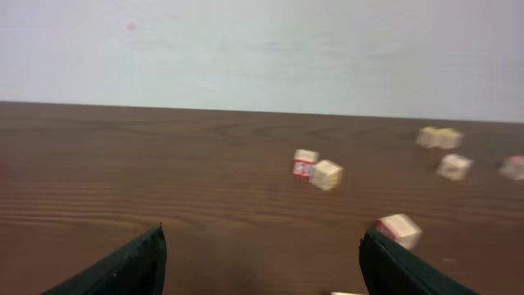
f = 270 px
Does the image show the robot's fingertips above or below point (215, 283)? above
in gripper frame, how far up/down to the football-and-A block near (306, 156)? down by 0.119 m
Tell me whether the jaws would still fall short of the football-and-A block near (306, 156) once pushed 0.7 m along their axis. no
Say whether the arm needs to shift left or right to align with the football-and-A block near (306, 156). right
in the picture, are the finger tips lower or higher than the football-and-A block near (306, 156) lower
